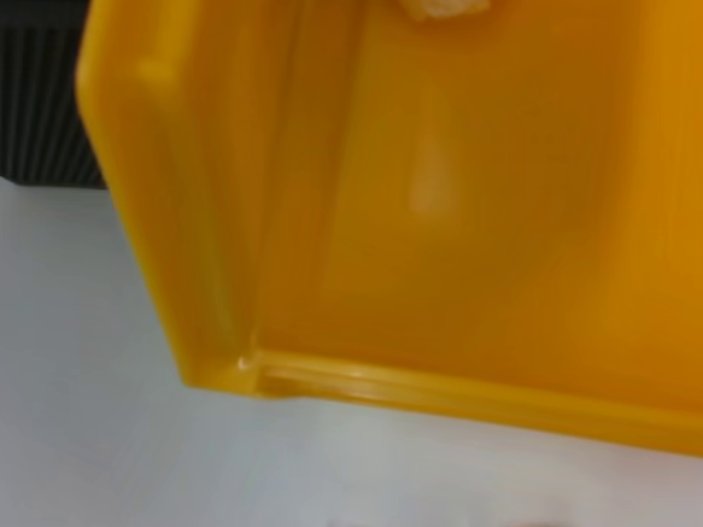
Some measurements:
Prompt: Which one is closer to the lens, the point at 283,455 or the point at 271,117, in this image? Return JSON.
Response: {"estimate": "point at 271,117"}

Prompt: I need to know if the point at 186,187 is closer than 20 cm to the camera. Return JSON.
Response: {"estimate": true}

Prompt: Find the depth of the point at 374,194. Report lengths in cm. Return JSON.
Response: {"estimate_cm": 19.8}

